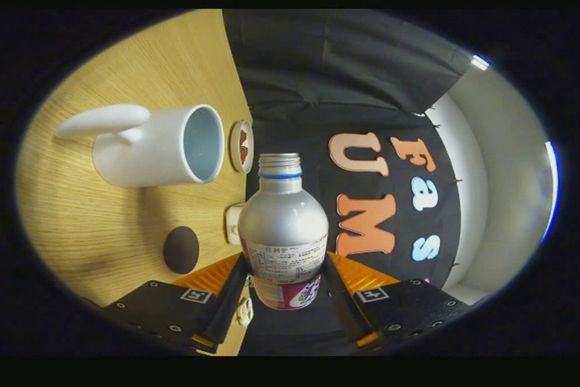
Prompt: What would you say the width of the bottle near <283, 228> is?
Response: 5.9 centimeters

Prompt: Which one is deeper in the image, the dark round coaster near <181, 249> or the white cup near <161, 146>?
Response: the dark round coaster

